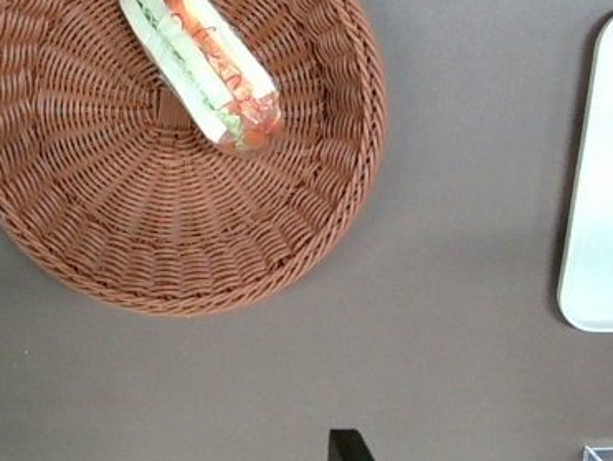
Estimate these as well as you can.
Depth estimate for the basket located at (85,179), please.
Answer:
Approximately 47.4 cm.
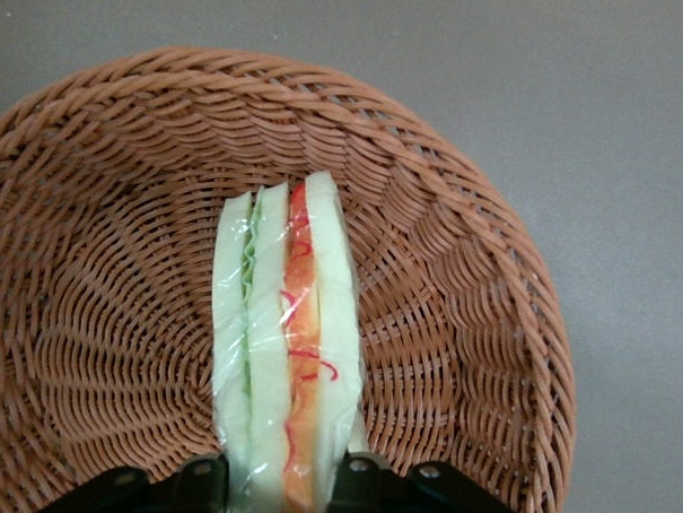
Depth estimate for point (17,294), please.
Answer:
Approximately 21.4 cm.
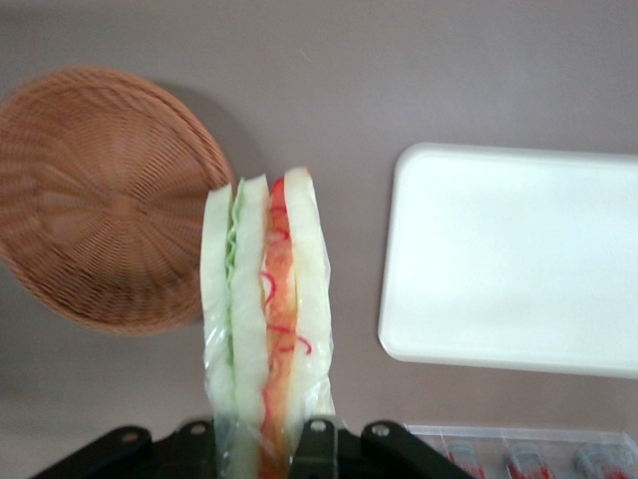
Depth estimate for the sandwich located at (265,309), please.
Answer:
Approximately 13.5 cm.
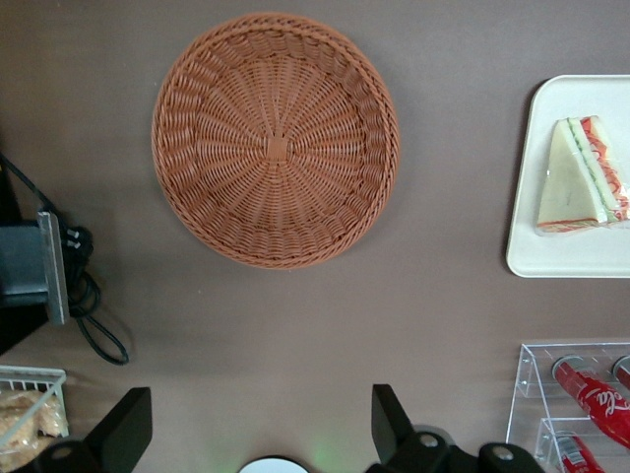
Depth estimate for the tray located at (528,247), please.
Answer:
Approximately 53.3 cm.
